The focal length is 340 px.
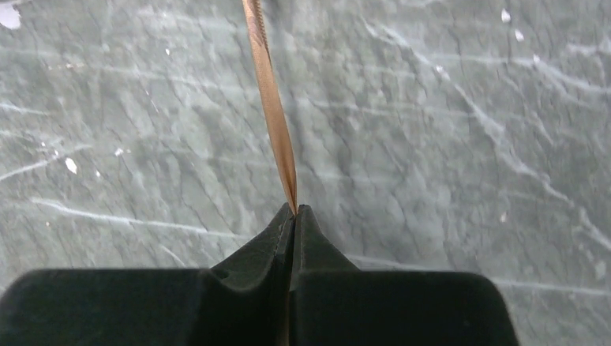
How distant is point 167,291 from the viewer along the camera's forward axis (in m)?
0.032

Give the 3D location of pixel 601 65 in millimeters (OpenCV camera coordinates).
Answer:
(133, -48, 150)

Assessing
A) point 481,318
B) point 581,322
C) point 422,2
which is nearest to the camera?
point 481,318

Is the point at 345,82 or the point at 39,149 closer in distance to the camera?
the point at 345,82

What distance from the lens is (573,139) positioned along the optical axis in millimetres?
157

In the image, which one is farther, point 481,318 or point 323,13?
point 323,13

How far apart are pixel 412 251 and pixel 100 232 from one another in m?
0.169

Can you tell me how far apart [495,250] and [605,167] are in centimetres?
6.3

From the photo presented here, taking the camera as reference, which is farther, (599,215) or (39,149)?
(39,149)

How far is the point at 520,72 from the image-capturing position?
15.4 cm

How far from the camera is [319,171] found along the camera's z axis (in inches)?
6.75

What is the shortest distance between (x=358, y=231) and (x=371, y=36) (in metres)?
0.094

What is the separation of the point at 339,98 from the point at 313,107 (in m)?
0.013

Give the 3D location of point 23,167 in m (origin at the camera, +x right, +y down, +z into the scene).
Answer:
(-0.154, -0.003, 0.187)

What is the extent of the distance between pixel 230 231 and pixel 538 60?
6.67 inches

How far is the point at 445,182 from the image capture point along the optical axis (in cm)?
16.7

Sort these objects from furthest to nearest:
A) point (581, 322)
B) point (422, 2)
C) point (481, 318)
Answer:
1. point (581, 322)
2. point (422, 2)
3. point (481, 318)

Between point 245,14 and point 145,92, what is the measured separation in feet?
0.210

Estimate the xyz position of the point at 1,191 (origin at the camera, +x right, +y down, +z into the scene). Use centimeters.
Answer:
(-16.9, 1.0, 19.1)

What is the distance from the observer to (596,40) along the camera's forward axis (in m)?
0.149

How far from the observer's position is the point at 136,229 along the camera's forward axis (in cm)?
18.7

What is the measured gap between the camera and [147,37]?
0.549 ft

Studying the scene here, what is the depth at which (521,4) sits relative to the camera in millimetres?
149
